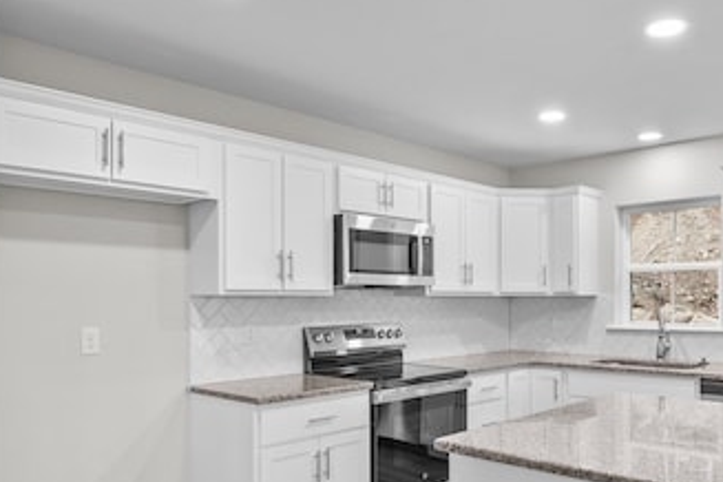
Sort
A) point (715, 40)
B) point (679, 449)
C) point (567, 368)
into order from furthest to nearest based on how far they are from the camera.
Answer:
1. point (567, 368)
2. point (715, 40)
3. point (679, 449)

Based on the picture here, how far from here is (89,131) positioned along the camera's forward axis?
3.02m

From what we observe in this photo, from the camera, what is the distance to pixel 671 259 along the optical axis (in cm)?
453

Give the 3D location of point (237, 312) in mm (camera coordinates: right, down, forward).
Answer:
(-649, 410, 3692)

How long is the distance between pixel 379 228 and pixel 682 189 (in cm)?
221

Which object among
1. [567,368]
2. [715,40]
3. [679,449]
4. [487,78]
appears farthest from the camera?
[567,368]

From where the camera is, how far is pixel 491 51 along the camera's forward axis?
10.1 ft

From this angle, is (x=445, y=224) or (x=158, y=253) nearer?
(x=158, y=253)

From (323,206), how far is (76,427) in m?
1.64

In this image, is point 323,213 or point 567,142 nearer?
point 323,213

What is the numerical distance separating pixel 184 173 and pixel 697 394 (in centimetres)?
304

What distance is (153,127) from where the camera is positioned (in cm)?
322

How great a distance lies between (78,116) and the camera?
3.00 metres

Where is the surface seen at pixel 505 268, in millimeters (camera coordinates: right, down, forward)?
(1100, 217, 4875)

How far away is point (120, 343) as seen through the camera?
3.29 metres

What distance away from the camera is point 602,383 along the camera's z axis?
13.5ft

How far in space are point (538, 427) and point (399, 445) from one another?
64.5 inches

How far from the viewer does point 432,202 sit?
14.5ft

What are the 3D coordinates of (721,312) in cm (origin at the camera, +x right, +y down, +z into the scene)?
(246, 48, 414)

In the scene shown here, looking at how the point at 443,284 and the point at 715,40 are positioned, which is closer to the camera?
the point at 715,40

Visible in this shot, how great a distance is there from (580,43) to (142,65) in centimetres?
205

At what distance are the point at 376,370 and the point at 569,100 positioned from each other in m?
1.94

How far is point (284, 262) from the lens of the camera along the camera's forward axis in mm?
3580
